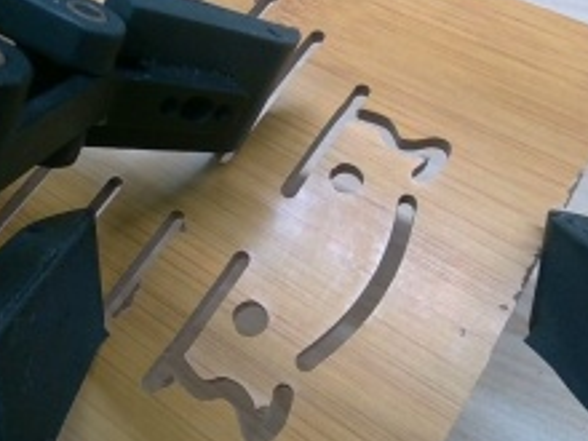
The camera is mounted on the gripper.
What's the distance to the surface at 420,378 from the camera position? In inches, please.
3.3 inches

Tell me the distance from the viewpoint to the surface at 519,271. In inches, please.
3.4 inches

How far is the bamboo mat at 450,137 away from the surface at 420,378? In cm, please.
3.9 centimeters

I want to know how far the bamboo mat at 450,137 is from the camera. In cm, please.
9.6 centimeters

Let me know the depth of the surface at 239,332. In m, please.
0.089 meters

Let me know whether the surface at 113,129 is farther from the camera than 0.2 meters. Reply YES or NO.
NO

